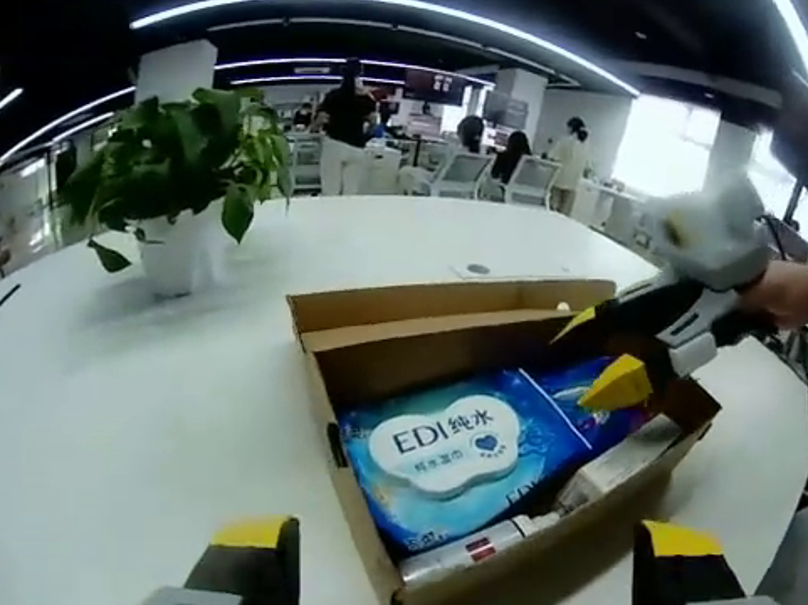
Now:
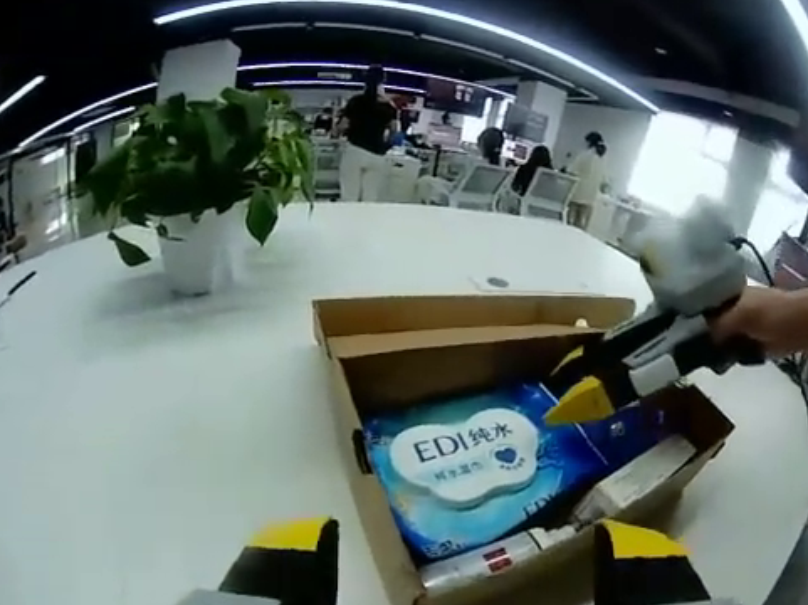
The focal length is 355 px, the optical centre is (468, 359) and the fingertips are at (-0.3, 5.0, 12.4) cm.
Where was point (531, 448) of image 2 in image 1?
[512, 435]
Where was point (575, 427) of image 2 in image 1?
[557, 412]
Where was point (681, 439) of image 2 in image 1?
[666, 421]
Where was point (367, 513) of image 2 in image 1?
[348, 507]
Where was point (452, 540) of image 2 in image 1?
[434, 531]
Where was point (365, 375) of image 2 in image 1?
[341, 368]
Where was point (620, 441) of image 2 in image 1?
[604, 424]
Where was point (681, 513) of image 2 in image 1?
[671, 496]
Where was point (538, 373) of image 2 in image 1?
[518, 359]
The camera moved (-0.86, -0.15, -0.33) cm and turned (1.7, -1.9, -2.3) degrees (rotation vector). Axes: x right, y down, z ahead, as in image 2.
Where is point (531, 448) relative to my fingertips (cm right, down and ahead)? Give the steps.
Same point in image 1: (512, 435)
Lens distortion: too large to triangulate
Depth by eye ≈ 24.9 cm
Right of the camera ≈ 4.6 cm
Down from the camera ≈ 6.5 cm
From the fingertips = (right, down, depth) − fingertips = (4.6, 6.5, 24.9) − (-0.3, 5.0, 12.4) = (4.9, 1.5, 12.5) cm
Between the fingers? no
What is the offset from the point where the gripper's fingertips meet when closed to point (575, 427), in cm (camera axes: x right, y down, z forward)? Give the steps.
Same point in image 1: (557, 412)
Lens distortion: small
Without the rotation = (557, 412) rotated by (-1.7, 1.9, 2.3) degrees = (568, 427)
Shift in x = 568 − 575 = -7 px, too small to triangulate
Depth by eye ≈ 27.0 cm
Right of the camera ≈ 8.5 cm
Down from the camera ≈ 5.4 cm
From the fingertips = (right, down, depth) − fingertips = (8.5, 5.4, 27.0) − (-0.3, 5.0, 12.4) = (8.8, 0.4, 14.6) cm
Between the fingers? no
